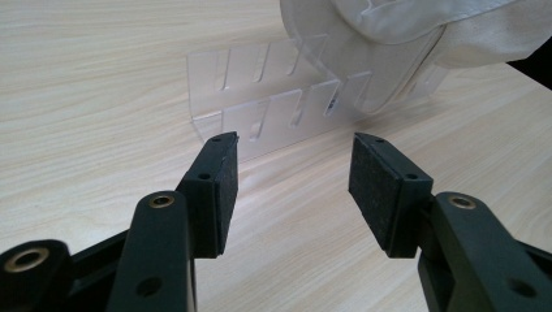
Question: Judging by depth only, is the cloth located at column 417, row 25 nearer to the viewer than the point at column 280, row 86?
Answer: yep

